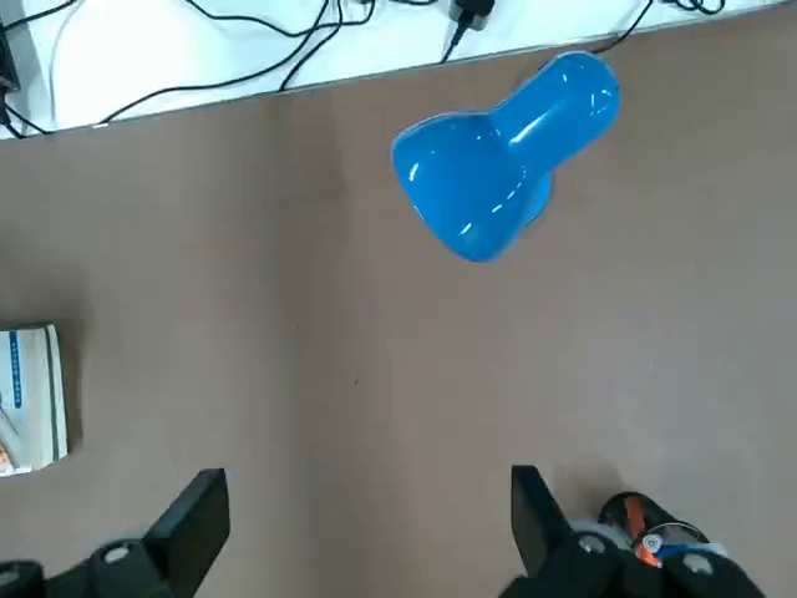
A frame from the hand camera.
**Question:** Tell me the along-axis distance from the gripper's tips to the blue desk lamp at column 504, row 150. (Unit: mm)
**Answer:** 153

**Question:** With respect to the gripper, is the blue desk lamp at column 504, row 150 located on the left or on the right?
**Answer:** right

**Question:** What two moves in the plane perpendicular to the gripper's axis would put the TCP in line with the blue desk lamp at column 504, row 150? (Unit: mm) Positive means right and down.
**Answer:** 72, -130

